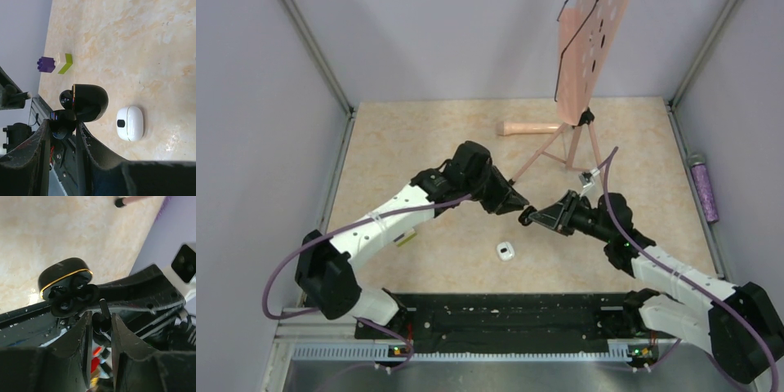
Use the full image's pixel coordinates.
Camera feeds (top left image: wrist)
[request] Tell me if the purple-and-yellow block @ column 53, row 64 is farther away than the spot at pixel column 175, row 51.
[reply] yes
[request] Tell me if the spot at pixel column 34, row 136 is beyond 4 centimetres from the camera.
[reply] yes
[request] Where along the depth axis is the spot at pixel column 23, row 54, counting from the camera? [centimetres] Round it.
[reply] approximately 71 centimetres
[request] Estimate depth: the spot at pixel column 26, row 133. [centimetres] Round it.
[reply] approximately 48 centimetres
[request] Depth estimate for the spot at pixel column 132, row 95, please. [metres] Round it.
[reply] approximately 0.30 metres
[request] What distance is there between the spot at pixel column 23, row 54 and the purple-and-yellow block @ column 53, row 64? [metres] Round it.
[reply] approximately 0.31 metres
